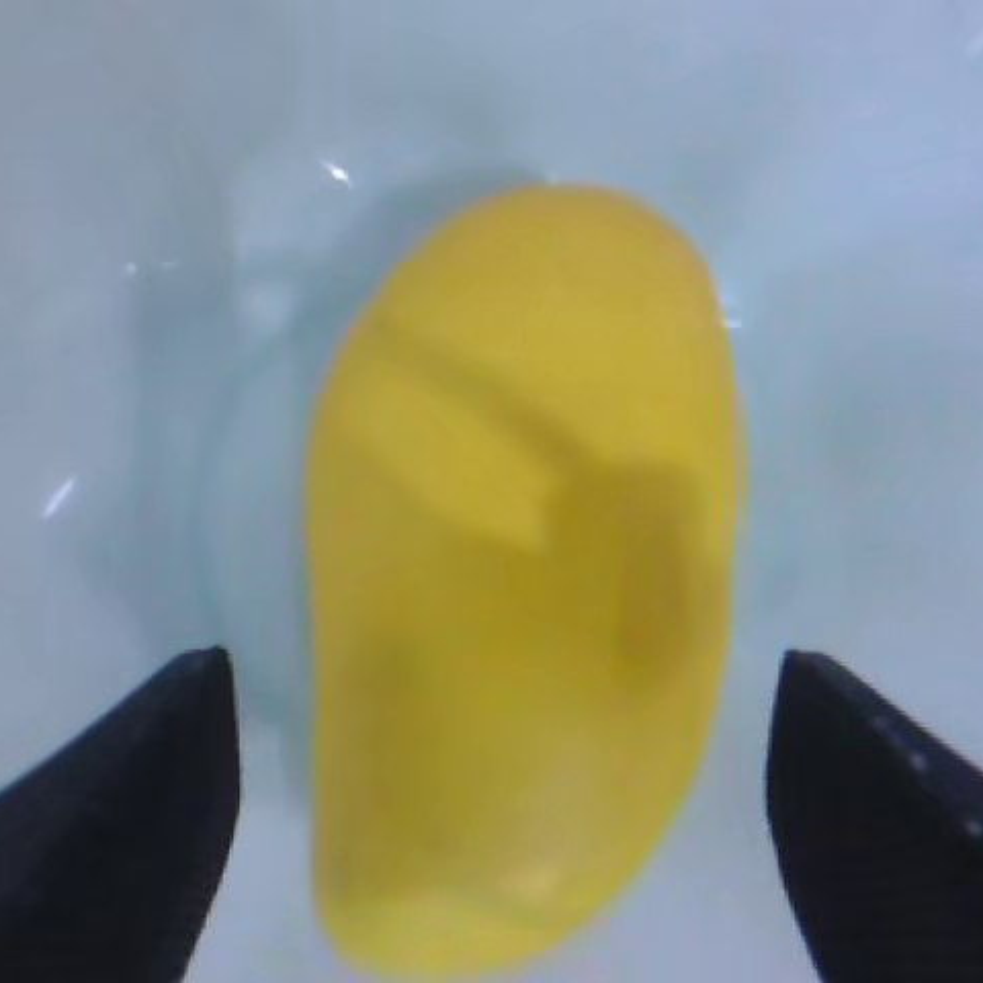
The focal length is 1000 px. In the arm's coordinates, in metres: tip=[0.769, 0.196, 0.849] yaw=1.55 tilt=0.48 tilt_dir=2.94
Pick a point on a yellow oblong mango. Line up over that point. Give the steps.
Yellow oblong mango: at (519, 576)
Going straight down, the gripper lands at: (488, 704)
Offset right in the picture ~ 0.005 m
Offset up in the picture ~ 0.017 m
Picture right, in the arm's axes = (cos(yaw), sin(yaw)) = (cos(1.55), sin(1.55)) = (0.021, 1.000)
Picture up, in the arm's axes = (-sin(yaw), cos(yaw)) = (-1.000, 0.021)
Move = offset right * picture right + offset up * picture up = 0.005 * (0.021, 1.000) + 0.017 * (-1.000, 0.021) = (-0.017, 0.005) m
Target = tip + move = (0.769, 0.196) + (-0.017, 0.005) = (0.752, 0.201) m
Length of the move = sqrt((-0.017)**2 + 0.005**2) = 0.018 m
Lined up before moving (within 0.02 m)? 0.018 < 0.02, so yes
